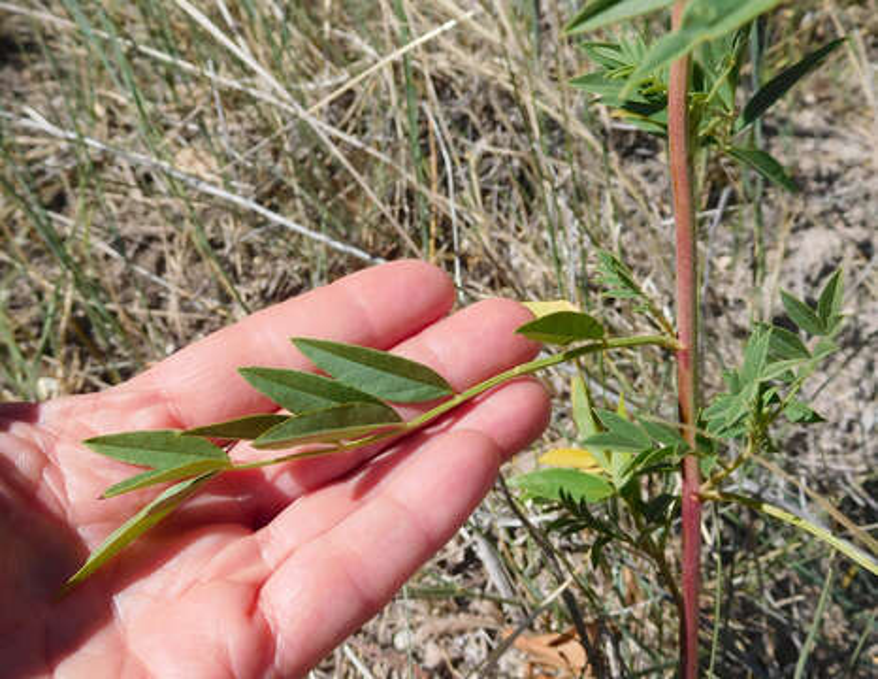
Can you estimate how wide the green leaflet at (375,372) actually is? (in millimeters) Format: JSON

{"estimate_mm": 10}

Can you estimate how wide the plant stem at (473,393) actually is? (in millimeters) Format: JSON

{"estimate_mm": 2}

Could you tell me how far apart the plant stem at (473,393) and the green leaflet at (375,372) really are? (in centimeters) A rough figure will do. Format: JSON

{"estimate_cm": 2}

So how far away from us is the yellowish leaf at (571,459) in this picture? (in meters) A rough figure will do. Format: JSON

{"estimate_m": 0.33}

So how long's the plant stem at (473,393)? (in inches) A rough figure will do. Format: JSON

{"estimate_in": 4}

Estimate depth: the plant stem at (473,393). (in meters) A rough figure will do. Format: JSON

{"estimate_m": 0.30}

